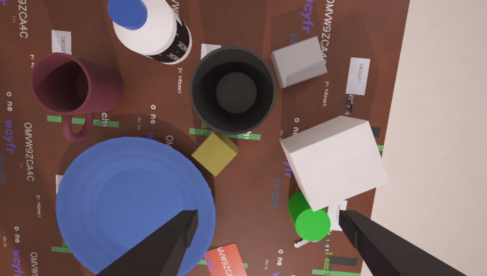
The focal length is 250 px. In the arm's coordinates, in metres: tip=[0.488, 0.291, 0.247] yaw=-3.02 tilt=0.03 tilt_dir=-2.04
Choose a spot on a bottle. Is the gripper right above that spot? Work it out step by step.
Bottle: pixel (151, 29)
Going straight down, the gripper lands at: (254, 144)
Offset right in the image ≈ -0.102 m
Offset up in the image ≈ 0.132 m
Image right, in the arm's axes = (cos(yaw), sin(yaw)) = (cos(-3.02), sin(-3.02)) = (-0.993, -0.121)
Image up, in the arm's axes = (-sin(yaw), cos(yaw)) = (0.121, -0.993)
Move = offset right × image right + offset up × image up = -0.102 × (-0.993, -0.121) + 0.132 × (0.121, -0.993) = (0.117, -0.119) m
Target = tip + move = (0.488, 0.291) + (0.117, -0.119) = (0.605, 0.172) m
Length of the move = √(0.117² + (-0.119)²) = 0.167 m
Lined up (within 0.02 m)? 0.167 ≥ 0.02, so no
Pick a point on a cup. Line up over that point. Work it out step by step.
Cup: pixel (232, 90)
Going straight down, the gripper lands at: (254, 144)
Offset right in the image ≈ -0.030 m
Offset up in the image ≈ 0.077 m
Image right, in the arm's axes = (cos(yaw), sin(yaw)) = (cos(-3.02), sin(-3.02)) = (-0.993, -0.121)
Image up, in the arm's axes = (-sin(yaw), cos(yaw)) = (0.121, -0.993)
Move = offset right × image right + offset up × image up = -0.030 × (-0.993, -0.121) + 0.077 × (0.121, -0.993) = (0.039, -0.073) m
Target = tip + move = (0.488, 0.291) + (0.039, -0.073) = (0.527, 0.218) m
Length of the move = √(0.039² + (-0.073)²) = 0.083 m
Lined up before the move (within 0.02 m)? 0.083 ≥ 0.02, so no
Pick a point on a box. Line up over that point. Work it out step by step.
Box: pixel (335, 161)
Going straight down, the gripper lands at: (254, 144)
Offset right in the image ≈ 0.088 m
Offset up in the image ≈ -0.004 m
Image right, in the arm's axes = (cos(yaw), sin(yaw)) = (cos(-3.02), sin(-3.02)) = (-0.993, -0.121)
Image up, in the arm's axes = (-sin(yaw), cos(yaw)) = (0.121, -0.993)
Move = offset right × image right + offset up × image up = 0.088 × (-0.993, -0.121) + (-0.004) × (0.121, -0.993) = (-0.088, -0.007) m
Target = tip + move = (0.488, 0.291) + (-0.088, -0.007) = (0.400, 0.284) m
Length of the move = √((-0.088)² + (-0.007)²) = 0.088 m
Lined up before the move (within 0.02 m)? 0.088 ≥ 0.02, so no
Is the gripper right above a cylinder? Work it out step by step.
Cylinder: pixel (308, 218)
Going straight down, the gripper lands at: (254, 144)
Offset right in the image ≈ 0.065 m
Offset up in the image ≈ -0.085 m
Image right, in the arm's axes = (cos(yaw), sin(yaw)) = (cos(-3.02), sin(-3.02)) = (-0.993, -0.121)
Image up, in the arm's axes = (-sin(yaw), cos(yaw)) = (0.121, -0.993)
Move = offset right × image right + offset up × image up = 0.065 × (-0.993, -0.121) + (-0.085) × (0.121, -0.993) = (-0.075, 0.077) m
Target = tip + move = (0.488, 0.291) + (-0.075, 0.077) = (0.413, 0.368) m
Length of the move = √((-0.075)² + 0.077²) = 0.107 m
Lined up (within 0.02 m)? 0.107 ≥ 0.02, so no
